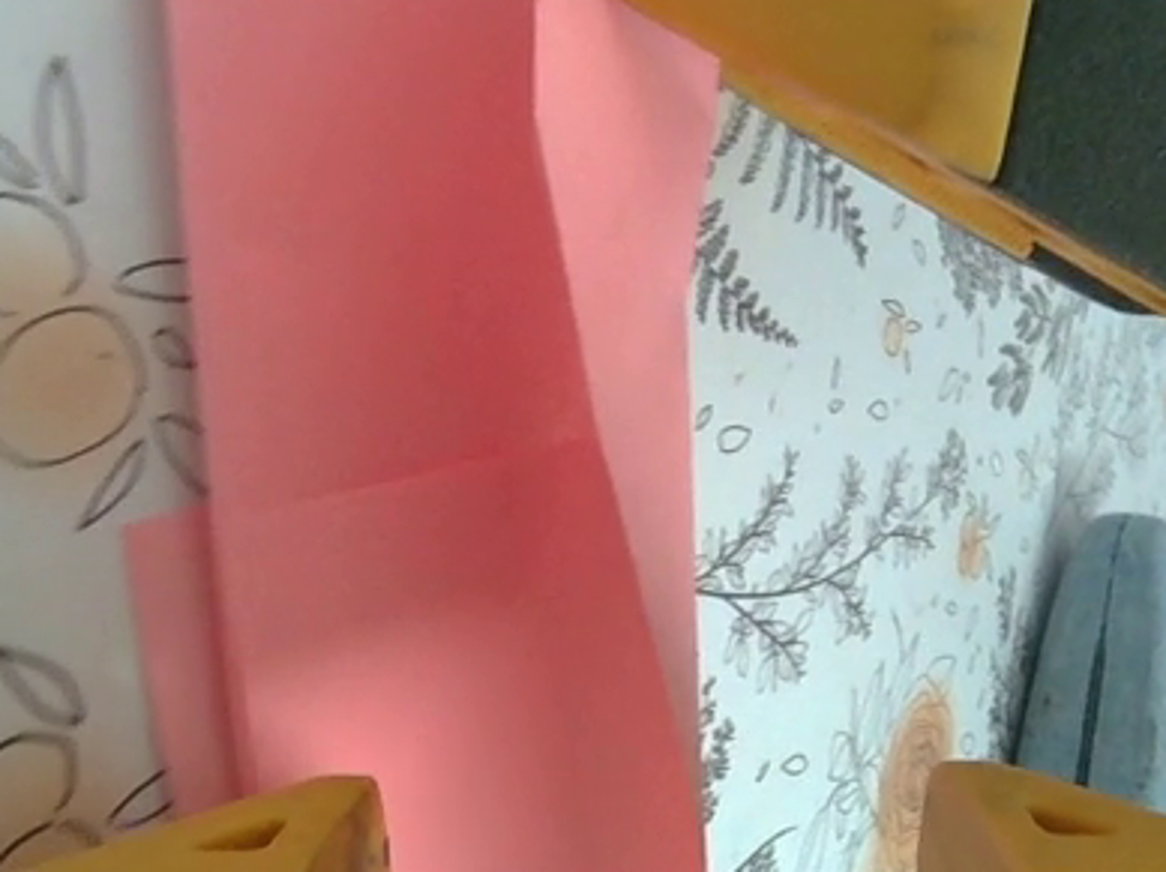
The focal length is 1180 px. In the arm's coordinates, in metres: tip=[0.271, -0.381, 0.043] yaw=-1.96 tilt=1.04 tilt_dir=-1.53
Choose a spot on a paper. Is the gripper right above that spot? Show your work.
Paper: at (445, 280)
Where the gripper would land: (385, 751)
Gap right in the image ≈ 0.008 m
Gap up in the image ≈ 0.043 m
Image right, in the arm's axes = (cos(yaw), sin(yaw)) = (cos(-1.96), sin(-1.96)) = (-0.379, -0.925)
Image up, in the arm's axes = (-sin(yaw), cos(yaw)) = (0.925, -0.379)
Move = gap right × image right + gap up × image up = 0.008 × (-0.379, -0.925) + 0.043 × (0.925, -0.379) = (0.037, -0.024) m
New position = tip + move = (0.271, -0.381) + (0.037, -0.024) = (0.308, -0.405) m
Distance to move = √(0.037² + (-0.024)²) = 0.044 m
Lined up (within 0.02 m)? 0.044 ≥ 0.02, so no
